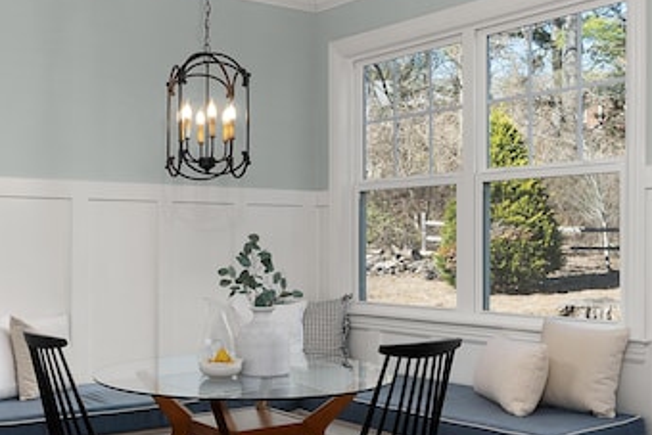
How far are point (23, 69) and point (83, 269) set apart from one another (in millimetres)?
1029

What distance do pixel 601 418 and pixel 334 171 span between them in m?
2.25

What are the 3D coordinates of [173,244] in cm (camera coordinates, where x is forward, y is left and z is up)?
(475, 83, -15)

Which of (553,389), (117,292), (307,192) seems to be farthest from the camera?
(307,192)

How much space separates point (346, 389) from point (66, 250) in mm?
1978

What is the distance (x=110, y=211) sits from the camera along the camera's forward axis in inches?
178

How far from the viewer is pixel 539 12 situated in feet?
14.0

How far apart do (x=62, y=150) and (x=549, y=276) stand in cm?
245

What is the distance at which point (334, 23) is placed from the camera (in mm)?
5293

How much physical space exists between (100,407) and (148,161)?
1.46 meters

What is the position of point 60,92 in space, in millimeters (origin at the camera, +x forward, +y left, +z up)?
(4382, 1339, 630)

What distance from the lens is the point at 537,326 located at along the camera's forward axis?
4.14 meters

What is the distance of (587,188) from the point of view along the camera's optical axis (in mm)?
4065

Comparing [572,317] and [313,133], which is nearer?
[572,317]

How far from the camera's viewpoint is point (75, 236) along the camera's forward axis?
436 cm

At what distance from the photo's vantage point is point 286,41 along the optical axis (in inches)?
208

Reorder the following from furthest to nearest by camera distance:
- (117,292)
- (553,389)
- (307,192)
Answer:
(307,192) → (117,292) → (553,389)

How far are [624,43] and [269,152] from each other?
6.73ft

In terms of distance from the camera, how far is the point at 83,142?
14.6 ft

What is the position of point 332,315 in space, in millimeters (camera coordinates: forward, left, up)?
(4987, -34, -552)

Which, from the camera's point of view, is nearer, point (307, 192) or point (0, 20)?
point (0, 20)

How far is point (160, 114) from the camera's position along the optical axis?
4740mm
